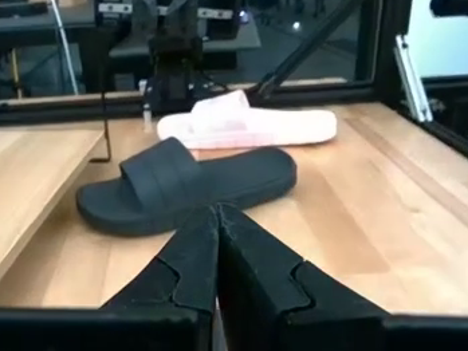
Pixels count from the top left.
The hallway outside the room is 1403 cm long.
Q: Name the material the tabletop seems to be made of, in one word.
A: Wood
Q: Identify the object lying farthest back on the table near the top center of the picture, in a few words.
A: A pale pink slide sandal
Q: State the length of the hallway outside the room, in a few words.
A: 1403 cm
Q: I want to know the distance between the gripper fingertips and the black slide near column 185, row 186.
A: Around 0.308 m.
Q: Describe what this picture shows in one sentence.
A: A black slide sandal and a pale pink one lie on a light wooden table, with dark gripper fingers in the foreground.
